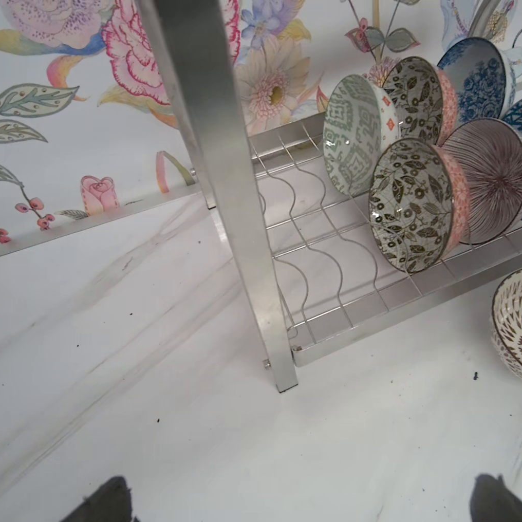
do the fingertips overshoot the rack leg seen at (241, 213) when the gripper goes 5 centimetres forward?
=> no
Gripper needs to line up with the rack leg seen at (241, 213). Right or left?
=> left
